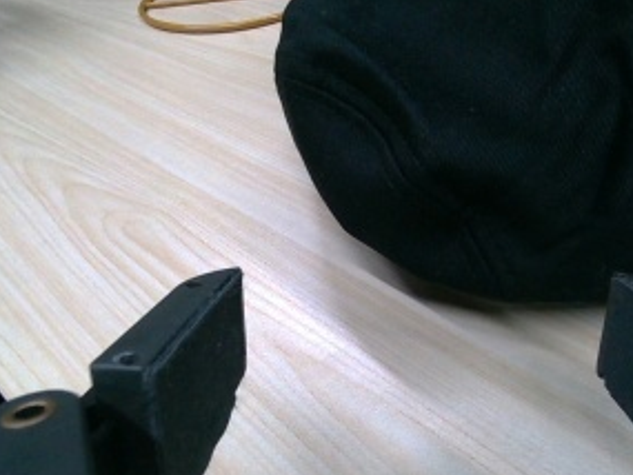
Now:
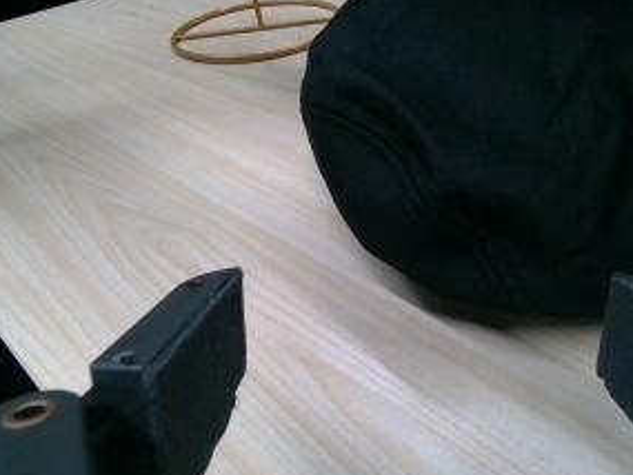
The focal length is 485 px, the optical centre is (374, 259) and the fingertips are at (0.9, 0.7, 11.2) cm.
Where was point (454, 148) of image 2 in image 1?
[440, 121]
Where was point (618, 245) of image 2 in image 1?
[614, 226]
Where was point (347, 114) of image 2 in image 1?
[325, 84]
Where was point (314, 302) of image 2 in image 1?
[291, 287]
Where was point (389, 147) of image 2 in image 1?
[369, 120]
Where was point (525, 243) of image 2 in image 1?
[515, 223]
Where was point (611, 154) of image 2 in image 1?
[609, 127]
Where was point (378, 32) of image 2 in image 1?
out of view
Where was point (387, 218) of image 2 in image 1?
[369, 197]
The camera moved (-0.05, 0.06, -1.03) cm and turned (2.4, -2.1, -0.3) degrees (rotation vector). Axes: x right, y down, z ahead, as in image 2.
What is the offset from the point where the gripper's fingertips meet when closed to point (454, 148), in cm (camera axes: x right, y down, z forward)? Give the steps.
In image 1: (440, 121)
Lens distortion: small
Without the rotation = (440, 121) rotated by (-2.4, 2.1, 0.3) degrees = (458, 142)
Shift in y = 142 - 148 = -6 px, too small to triangulate
Estimated depth: about 14.8 cm
Right of the camera = (x - centre x) * depth / focal length = (454 - 374) * 14.8 / 485 = 2.4 cm
Down from the camera = (y - centre y) * depth / focal length = (148 - 259) * 14.8 / 485 = -3.4 cm
From the fingertips = (right, down, depth) - fingertips = (2.4, -3.4, 14.8) - (0.9, 0.7, 11.2) = (1.5, -4.1, 3.6) cm
Between the fingers? no
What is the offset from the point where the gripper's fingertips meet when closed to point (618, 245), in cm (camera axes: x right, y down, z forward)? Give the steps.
In image 1: (614, 226)
Lens distortion: small
Without the rotation = (614, 226) rotated by (-2.4, 2.1, 0.3) degrees = (636, 247)
Shift in x = 636 - 618 = 18 px
Pixels from centre = 636 - 374 = 262 px
Depth = (focal length * move right - pixels from centre * move ahead) / shift = (485 * (-0.05) - 262 * (-1.03)) / 18 = (-24.25 - (-269.86)) / 18 = 245.61 / 18 = 13.6 cm
Right of the camera = (x - centre x) * depth / focal length = (618 - 374) * 13.6 / 485 = 6.8 cm
Down from the camera = (y - centre y) * depth / focal length = (245 - 259) * 13.6 / 485 = -0.4 cm
From the fingertips = (right, down, depth) - fingertips = (6.8, -0.4, 13.6) - (0.9, 0.7, 11.2) = (5.9, -1.1, 2.4) cm
Between the fingers? no
